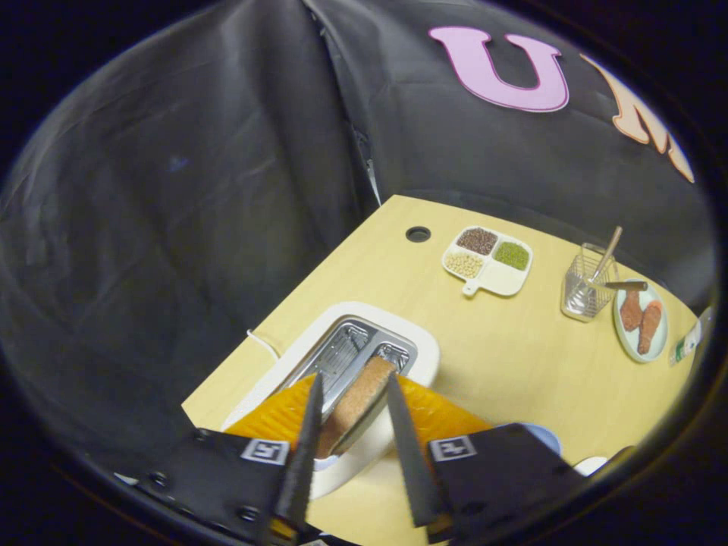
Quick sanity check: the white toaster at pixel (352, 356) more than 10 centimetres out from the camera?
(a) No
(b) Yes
(b)
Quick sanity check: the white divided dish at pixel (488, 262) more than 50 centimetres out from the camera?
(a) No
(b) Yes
(a)
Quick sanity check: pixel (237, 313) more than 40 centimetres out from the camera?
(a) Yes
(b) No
(a)
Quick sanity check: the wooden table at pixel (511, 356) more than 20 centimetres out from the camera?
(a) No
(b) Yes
(b)
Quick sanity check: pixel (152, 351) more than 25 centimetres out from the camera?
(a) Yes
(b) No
(a)
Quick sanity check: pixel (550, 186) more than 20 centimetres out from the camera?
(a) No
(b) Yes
(b)
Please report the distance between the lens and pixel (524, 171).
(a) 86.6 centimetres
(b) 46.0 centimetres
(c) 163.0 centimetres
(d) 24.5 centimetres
(b)
